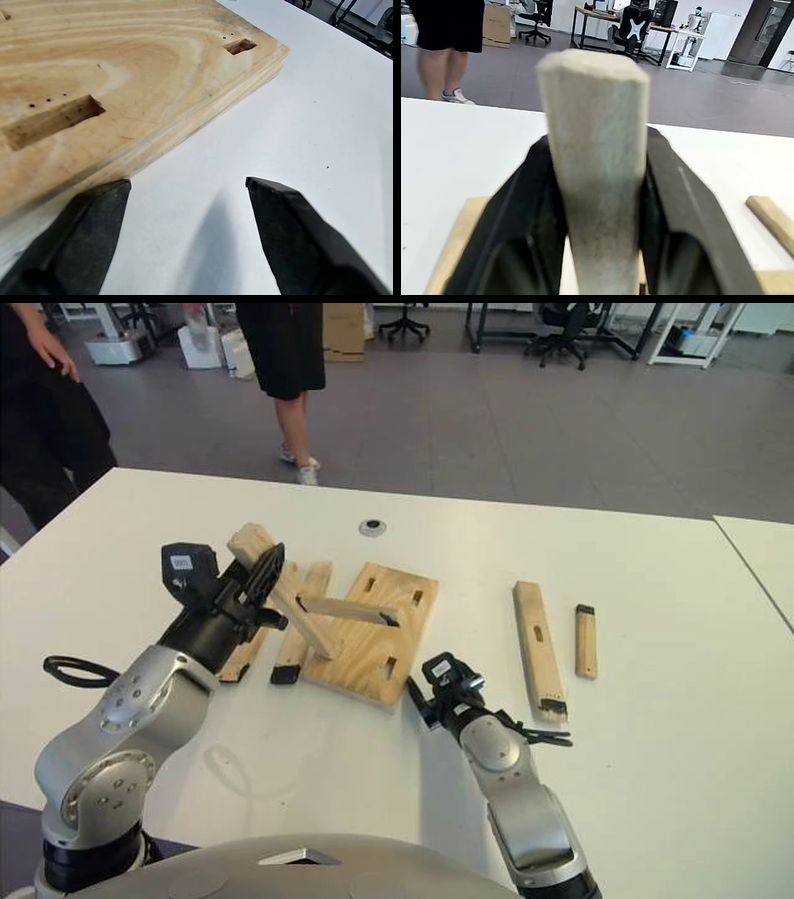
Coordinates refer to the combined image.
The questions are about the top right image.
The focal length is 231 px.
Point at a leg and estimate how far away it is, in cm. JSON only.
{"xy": [595, 156], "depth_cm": 5.9}
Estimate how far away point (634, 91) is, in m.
0.054
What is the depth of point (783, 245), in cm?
30.9
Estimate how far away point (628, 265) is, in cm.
7.5
